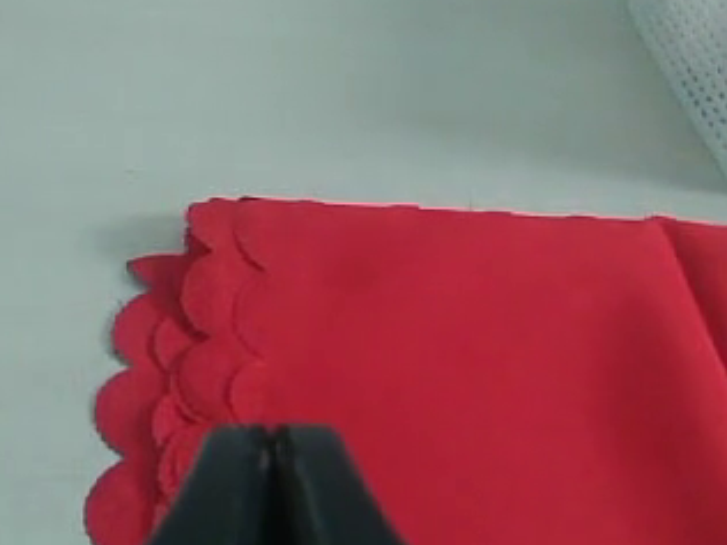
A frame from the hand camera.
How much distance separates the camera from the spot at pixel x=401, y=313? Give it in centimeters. 39.4
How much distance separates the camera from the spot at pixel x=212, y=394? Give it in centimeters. 35.1
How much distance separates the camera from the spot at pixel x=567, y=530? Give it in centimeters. 33.4
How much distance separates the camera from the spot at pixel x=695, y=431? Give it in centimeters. 37.1
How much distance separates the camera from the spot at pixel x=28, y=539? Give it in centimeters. 30.8
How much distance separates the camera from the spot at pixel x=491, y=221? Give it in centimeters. 44.6
